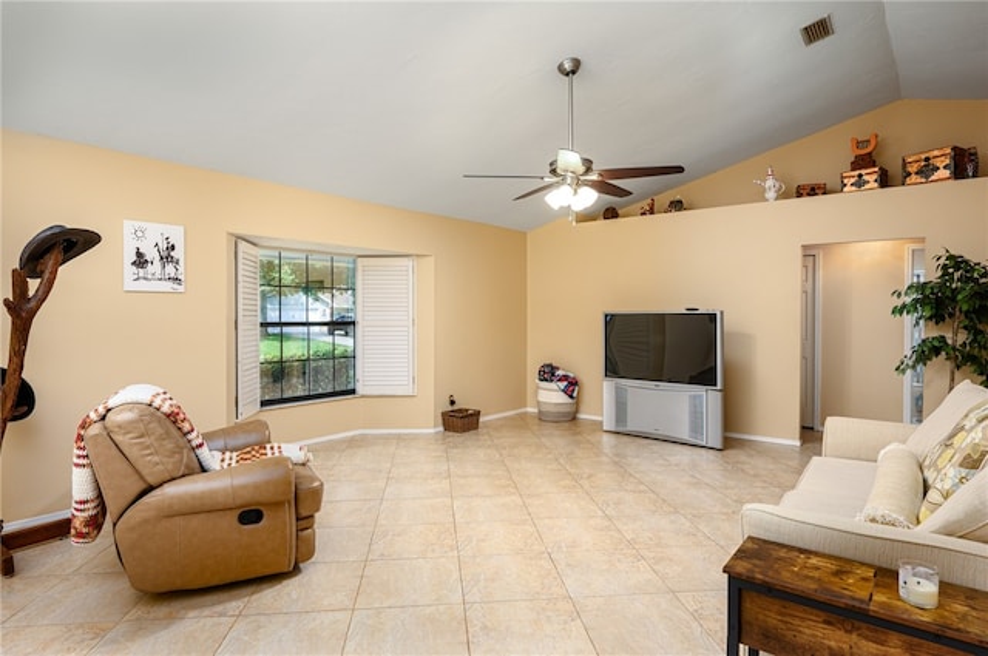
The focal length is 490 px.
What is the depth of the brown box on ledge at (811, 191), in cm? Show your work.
Opposite edges: (795, 191), (826, 188)
Physical span ≈ 32.5 cm
Span in pixels = √((826 − 795)² + (191 − 188)²) = 31 px
Depth = focal length × physical span ÷ span in pixels = 490 × 32.5 ÷ 31 = 513.7 cm
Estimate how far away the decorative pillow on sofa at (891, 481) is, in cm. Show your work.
Opposite edges: (902, 443), (885, 525)
Physical span ≈ 32.1 cm
Span in pixels = √((902 − 885)² + (525 − 443)²) = 84 px
Depth = focal length × physical span ÷ span in pixels = 490 × 32.1 ÷ 84 = 187.2 cm
